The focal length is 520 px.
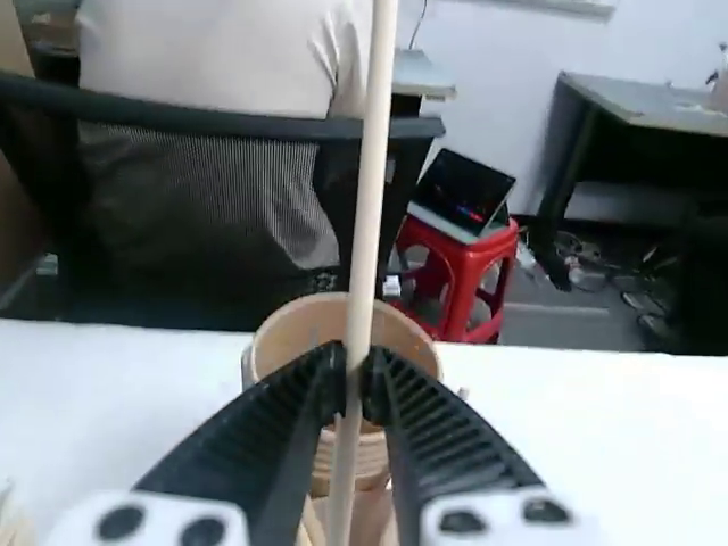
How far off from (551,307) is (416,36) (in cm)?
106.5

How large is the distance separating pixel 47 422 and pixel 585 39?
80.92 inches

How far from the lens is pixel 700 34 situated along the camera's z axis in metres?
1.869

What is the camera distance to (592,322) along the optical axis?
5.555 feet

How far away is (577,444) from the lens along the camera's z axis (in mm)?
404

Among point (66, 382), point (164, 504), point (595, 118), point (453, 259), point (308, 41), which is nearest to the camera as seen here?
point (164, 504)

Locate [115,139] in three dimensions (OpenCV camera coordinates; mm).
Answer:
(-256, -134, 548)

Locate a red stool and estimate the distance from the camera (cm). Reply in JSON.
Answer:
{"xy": [465, 283], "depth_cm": 133.0}

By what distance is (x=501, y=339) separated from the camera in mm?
1586

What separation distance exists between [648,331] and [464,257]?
813 mm

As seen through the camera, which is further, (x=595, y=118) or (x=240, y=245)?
(x=595, y=118)

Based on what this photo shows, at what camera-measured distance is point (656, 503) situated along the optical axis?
1.208ft

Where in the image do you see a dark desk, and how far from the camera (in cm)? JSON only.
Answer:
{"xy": [638, 96], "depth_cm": 171.8}

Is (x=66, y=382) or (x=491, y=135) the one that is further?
(x=491, y=135)

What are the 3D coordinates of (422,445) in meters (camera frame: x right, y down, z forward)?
(0.012, 0.032, 0.094)

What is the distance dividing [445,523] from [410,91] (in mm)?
1426

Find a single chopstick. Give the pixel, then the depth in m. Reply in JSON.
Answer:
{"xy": [372, 171], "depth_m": 0.129}

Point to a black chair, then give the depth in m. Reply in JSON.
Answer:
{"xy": [216, 125], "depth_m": 0.515}

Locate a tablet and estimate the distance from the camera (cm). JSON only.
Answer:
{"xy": [461, 196], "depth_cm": 134.8}

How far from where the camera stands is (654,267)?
1982 mm

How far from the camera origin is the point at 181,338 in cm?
44.5

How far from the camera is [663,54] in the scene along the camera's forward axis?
6.238ft
